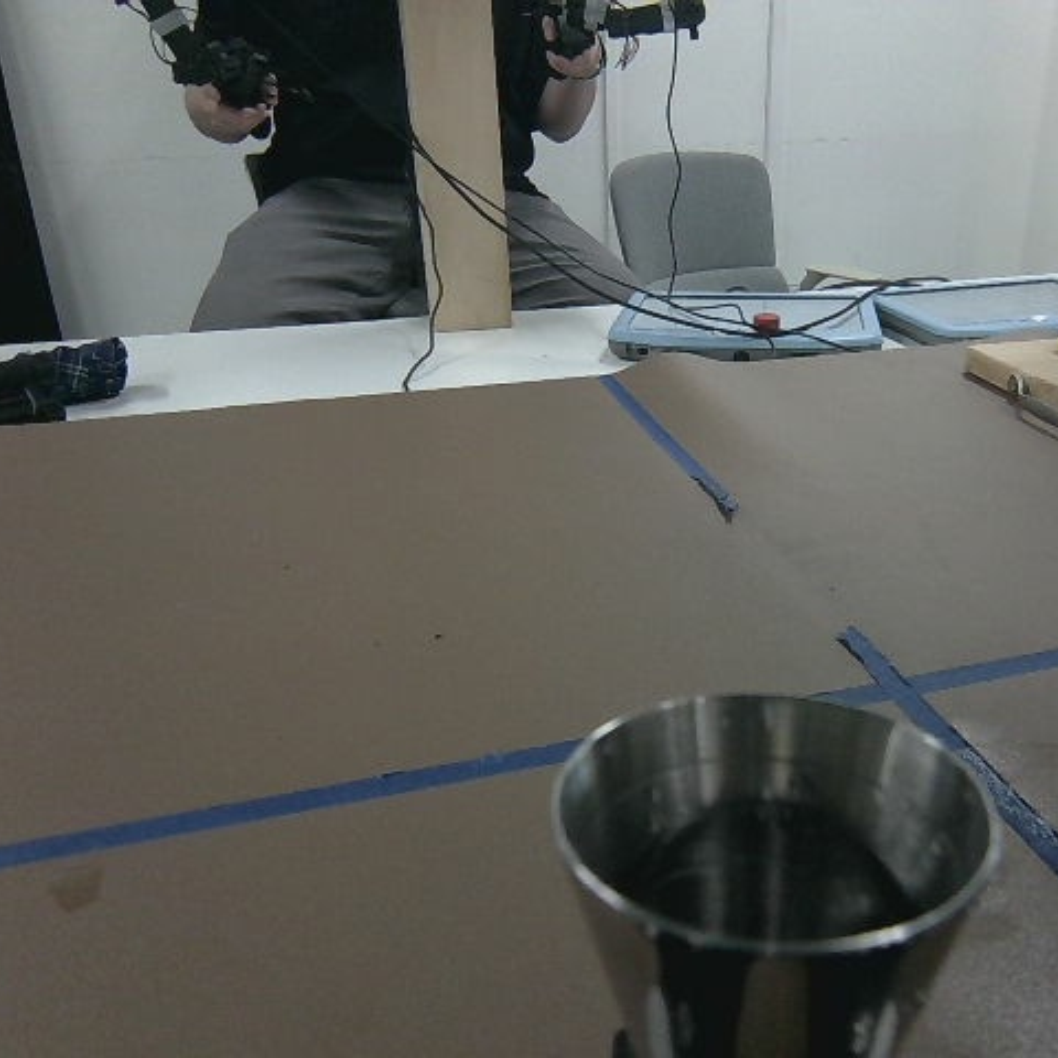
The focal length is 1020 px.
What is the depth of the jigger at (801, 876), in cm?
16.0
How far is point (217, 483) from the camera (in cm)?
52.0
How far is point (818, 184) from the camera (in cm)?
269.3
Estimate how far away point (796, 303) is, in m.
1.23
